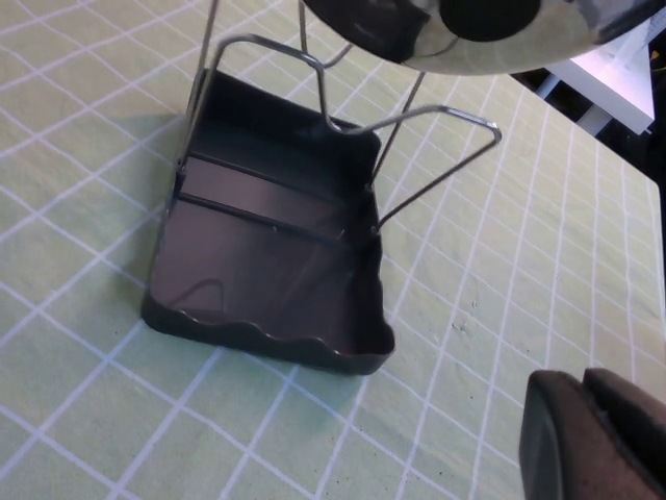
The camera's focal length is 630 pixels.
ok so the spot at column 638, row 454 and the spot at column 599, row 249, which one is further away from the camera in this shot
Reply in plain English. The spot at column 599, row 249 is deeper.
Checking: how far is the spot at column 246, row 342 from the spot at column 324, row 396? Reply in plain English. I get 5.4 centimetres.
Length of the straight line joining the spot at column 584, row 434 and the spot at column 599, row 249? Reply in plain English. approx 59.2 centimetres
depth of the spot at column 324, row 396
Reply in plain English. That's 35.4 centimetres.
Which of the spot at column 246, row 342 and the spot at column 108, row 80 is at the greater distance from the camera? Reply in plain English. the spot at column 108, row 80
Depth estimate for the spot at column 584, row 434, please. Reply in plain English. About 8.7 centimetres.
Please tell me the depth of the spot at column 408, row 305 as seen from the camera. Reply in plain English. Roughly 43.7 centimetres from the viewpoint.
